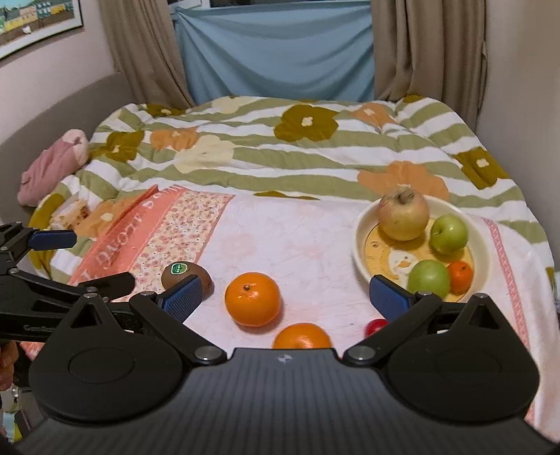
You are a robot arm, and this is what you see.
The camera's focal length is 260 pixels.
The estimated depth of the bowl near <361, 242> from the camera is 33 centimetres.
Along the camera's viewing axis, the small orange near <460, 277> is 25 centimetres out.
The difference in camera distance, the spot at <89, 152> minus the spot at <121, 271>, is 54 centimetres.
